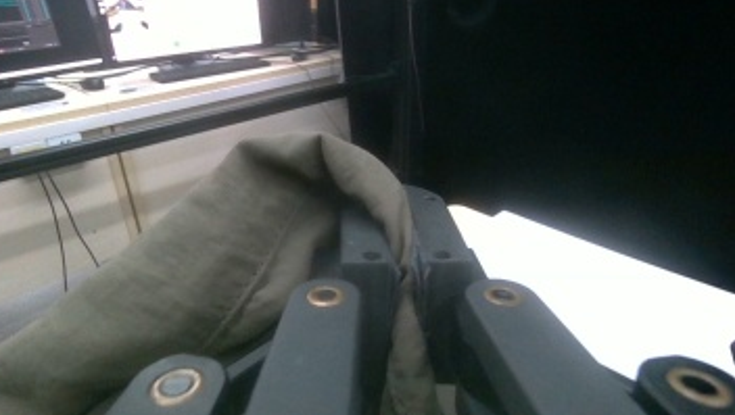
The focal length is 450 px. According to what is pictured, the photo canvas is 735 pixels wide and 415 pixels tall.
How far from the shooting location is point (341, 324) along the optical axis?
0.211 ft

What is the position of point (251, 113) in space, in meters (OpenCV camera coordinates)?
(-0.315, -0.255, 1.208)

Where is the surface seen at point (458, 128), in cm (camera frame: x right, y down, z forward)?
(31.4, -27.7, 159.0)

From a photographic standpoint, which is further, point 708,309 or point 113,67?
point 113,67

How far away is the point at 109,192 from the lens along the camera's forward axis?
52.31 inches

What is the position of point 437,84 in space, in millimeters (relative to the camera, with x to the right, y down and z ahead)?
(243, -433, 1594)

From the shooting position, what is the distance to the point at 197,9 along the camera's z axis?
163.7cm

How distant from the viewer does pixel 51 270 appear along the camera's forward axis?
1.245m

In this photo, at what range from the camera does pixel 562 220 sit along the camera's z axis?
1.440m

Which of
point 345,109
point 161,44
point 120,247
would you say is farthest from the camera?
point 345,109

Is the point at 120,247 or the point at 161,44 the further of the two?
the point at 161,44

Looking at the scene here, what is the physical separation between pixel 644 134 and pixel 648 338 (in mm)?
865

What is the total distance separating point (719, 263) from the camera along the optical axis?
1183mm

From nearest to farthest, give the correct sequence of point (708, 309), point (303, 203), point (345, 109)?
point (303, 203) < point (708, 309) < point (345, 109)

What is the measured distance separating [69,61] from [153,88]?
30.9 centimetres

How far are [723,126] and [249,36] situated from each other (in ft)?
5.235

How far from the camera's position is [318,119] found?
185.2 centimetres

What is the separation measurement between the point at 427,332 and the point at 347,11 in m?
1.454

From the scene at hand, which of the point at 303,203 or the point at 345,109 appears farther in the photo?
the point at 345,109

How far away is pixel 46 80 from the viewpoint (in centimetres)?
141.2

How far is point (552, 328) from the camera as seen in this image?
0.210 ft

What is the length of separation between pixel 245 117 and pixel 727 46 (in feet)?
3.757

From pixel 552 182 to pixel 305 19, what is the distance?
134.5 cm
